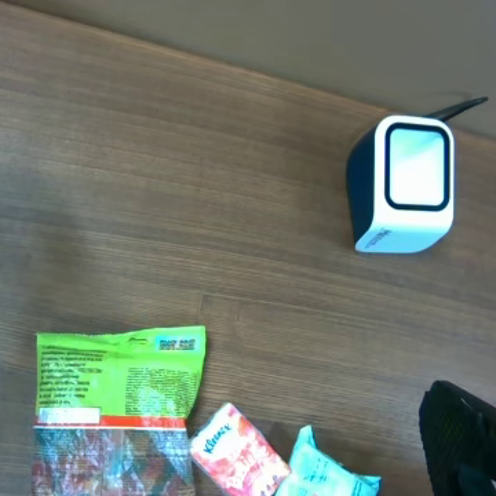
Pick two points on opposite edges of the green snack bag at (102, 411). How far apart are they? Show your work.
Physical size ≈ 12.1 cm
Edge pixels: (36, 411), (189, 411)
Apparent size = 189 − 36 = 153 px
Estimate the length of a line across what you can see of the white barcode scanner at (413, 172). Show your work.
Physical size ≈ 10.5 cm
Edge pixels: (349, 154), (453, 183)
Apparent size = √((453 − 349)² + (183 − 154)²) = 108 px
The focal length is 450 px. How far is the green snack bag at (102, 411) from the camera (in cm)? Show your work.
Depth = focal length × physical size / apparent size = 450 × 12.1 / 153 = 35.6 cm
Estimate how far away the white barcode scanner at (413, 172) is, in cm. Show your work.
Depth = focal length × physical size / apparent size = 450 × 10.5 / 108 = 43.8 cm
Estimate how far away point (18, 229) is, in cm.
41.8
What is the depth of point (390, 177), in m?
0.428
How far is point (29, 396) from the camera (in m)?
0.372
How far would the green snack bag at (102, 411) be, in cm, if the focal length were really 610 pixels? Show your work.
Depth = focal length × physical size / apparent size = 610 × 12.1 / 153 = 48.2 cm
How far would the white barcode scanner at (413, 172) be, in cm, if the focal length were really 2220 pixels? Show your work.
Depth = focal length × physical size / apparent size = 2220 × 10.5 / 108 = 215.8 cm
